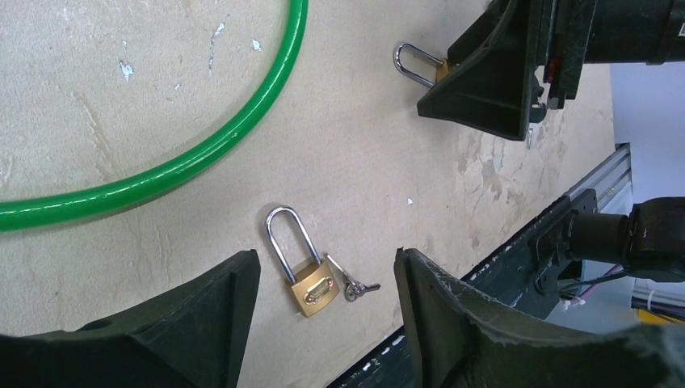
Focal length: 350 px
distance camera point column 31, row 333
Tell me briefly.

Around 14.8 centimeters.

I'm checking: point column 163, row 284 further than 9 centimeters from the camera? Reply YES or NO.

YES.

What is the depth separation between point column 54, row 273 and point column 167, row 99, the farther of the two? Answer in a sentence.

It's 2.5 centimeters farther away.

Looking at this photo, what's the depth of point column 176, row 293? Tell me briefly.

Looks like 9.5 centimeters.

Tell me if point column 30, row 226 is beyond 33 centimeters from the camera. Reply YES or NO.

NO.

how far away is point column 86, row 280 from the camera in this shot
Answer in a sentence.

That's 15.9 centimeters.

